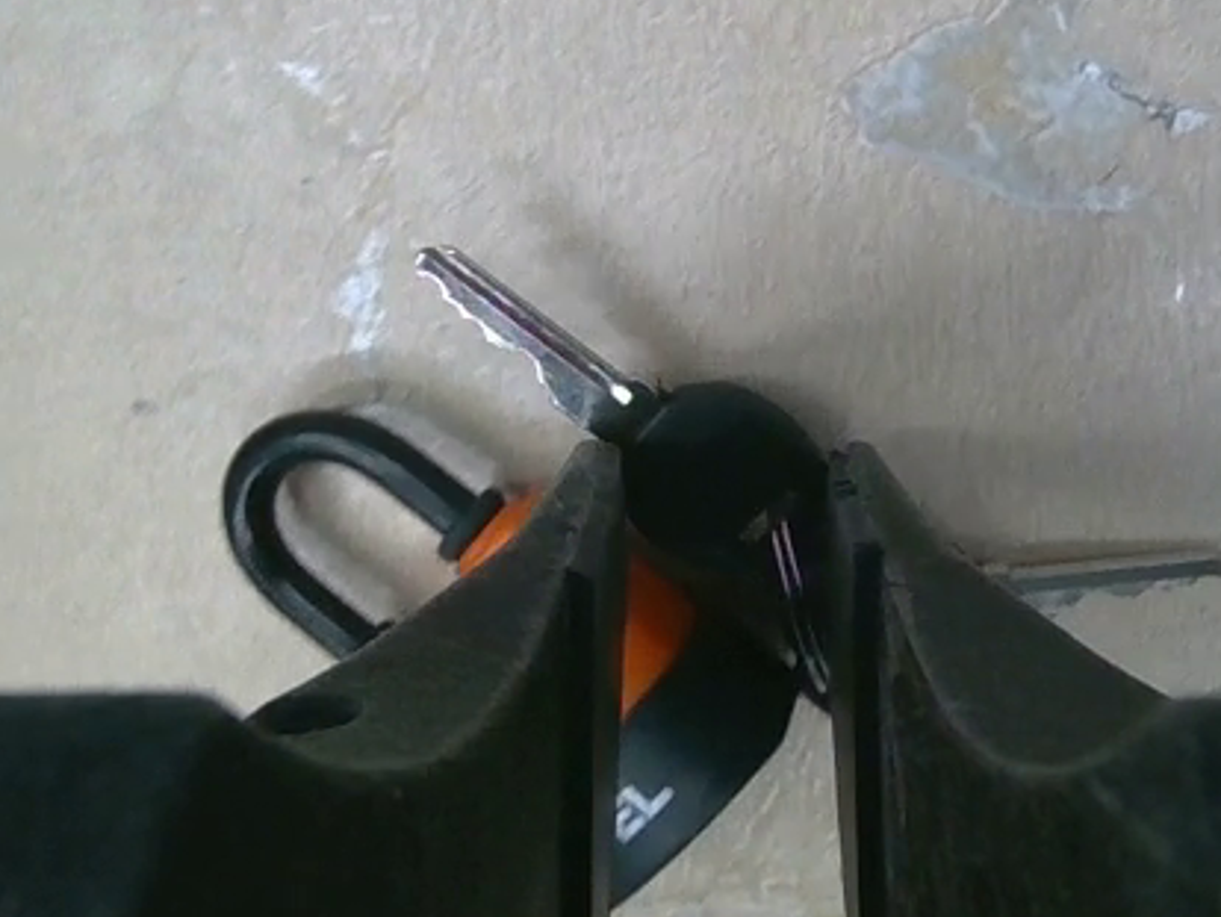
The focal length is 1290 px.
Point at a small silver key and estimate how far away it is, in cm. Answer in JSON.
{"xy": [603, 399], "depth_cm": 15.5}
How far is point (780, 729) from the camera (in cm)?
14.9
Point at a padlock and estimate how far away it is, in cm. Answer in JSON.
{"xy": [706, 694], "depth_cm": 14.5}
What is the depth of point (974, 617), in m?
0.093
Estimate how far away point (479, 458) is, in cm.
16.4
